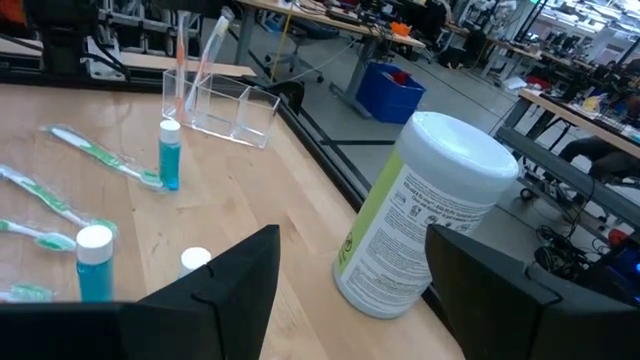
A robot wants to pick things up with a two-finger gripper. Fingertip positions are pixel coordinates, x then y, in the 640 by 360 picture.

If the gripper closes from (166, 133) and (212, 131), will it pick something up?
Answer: No

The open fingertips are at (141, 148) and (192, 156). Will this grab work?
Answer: Yes

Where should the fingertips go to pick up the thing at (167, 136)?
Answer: [[140, 148], [193, 144]]

